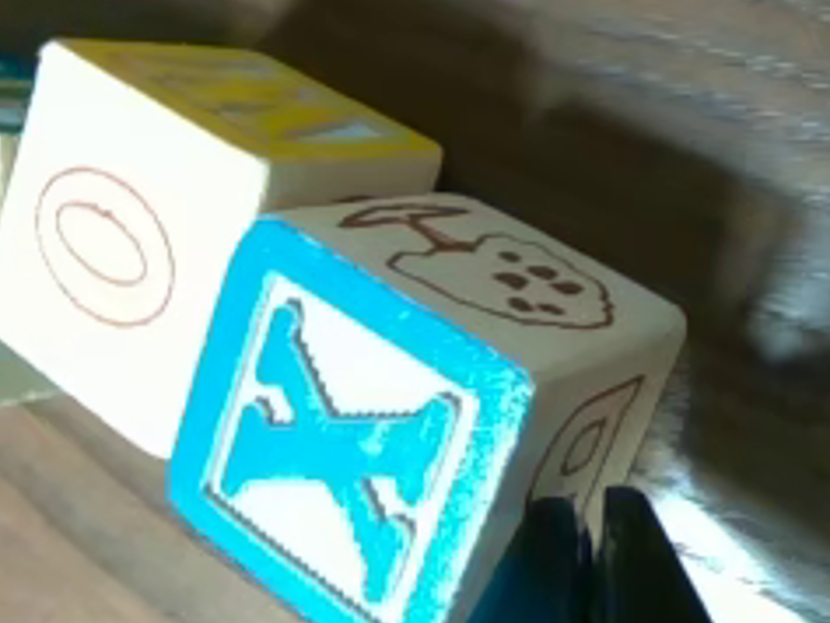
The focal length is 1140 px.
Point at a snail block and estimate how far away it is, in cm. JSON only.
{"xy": [183, 138], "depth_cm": 10.4}
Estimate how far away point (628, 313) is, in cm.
10.1
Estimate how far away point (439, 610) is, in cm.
8.7
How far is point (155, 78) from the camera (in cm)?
11.1
